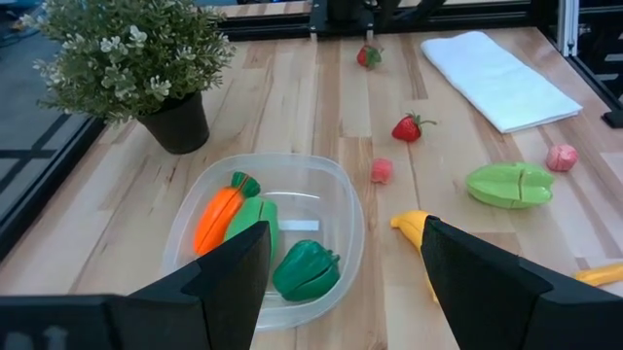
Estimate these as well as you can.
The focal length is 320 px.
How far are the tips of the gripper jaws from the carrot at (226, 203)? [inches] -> 8.8 in
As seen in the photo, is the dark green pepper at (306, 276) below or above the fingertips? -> Below
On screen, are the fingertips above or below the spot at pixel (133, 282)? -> Above
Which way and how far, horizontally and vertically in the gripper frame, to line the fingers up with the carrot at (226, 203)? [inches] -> Left by 3.8 in, then down by 2.9 in
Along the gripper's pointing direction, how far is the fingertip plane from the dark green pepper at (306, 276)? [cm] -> 11.6 cm
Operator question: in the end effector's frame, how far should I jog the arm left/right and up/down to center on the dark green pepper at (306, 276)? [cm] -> Left by 1.7 cm, then down by 10.6 cm
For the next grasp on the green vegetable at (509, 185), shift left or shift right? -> Right
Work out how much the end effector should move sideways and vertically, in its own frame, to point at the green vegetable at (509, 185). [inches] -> Right by 7.2 in, then down by 2.2 in
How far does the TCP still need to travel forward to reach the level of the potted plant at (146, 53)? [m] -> 0.230 m
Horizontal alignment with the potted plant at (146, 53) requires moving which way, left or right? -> Left
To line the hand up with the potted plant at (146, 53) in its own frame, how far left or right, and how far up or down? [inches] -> Left by 6.9 in, then up by 2.6 in
